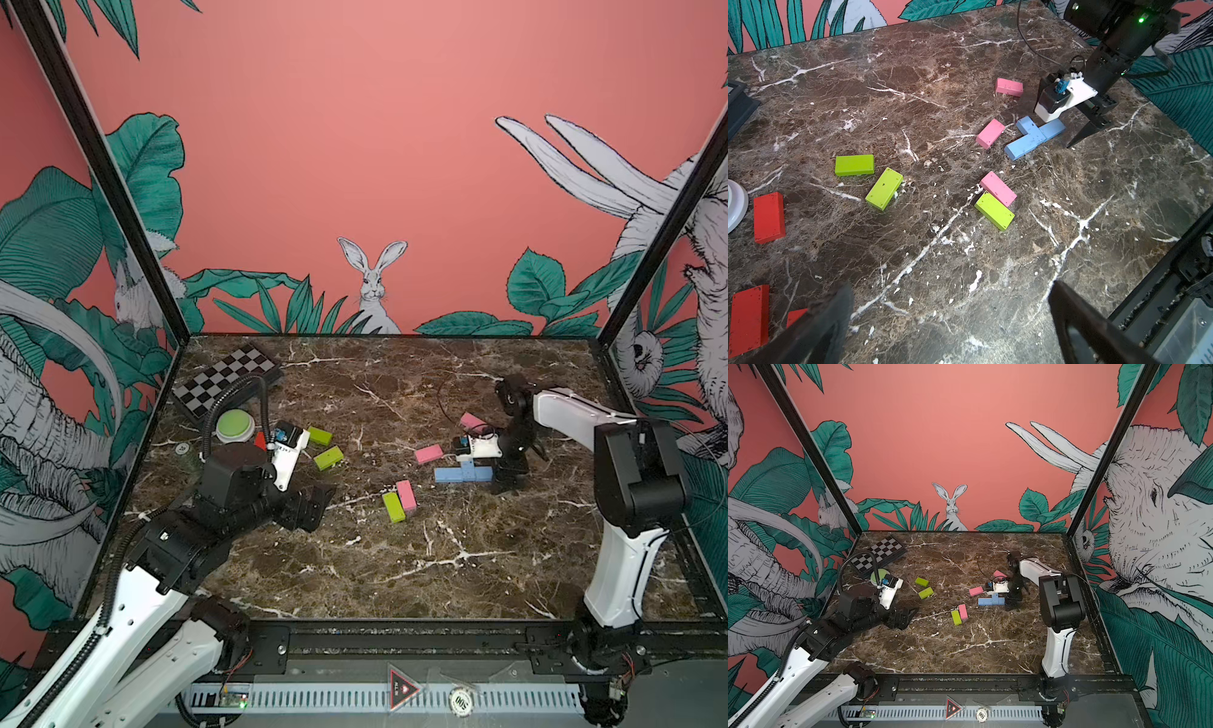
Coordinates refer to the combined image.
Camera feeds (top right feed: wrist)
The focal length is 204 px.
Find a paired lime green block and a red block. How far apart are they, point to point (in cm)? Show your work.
Paired lime green block: at (995, 210), depth ~ 33.0 cm
Red block: at (769, 217), depth ~ 28.0 cm
Offset in the image plane ~ 32.2 cm
Depth offset = 33.0 - 28.0 = 5.0 cm
Distance = sqrt(offset in the image plane**2 + depth offset**2) = sqrt(32.2**2 + 5.0**2) = 32.6 cm
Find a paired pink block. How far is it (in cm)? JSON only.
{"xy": [998, 188], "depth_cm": 34.9}
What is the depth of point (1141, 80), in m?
0.586
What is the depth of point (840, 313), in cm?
8.5
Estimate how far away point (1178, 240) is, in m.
0.371
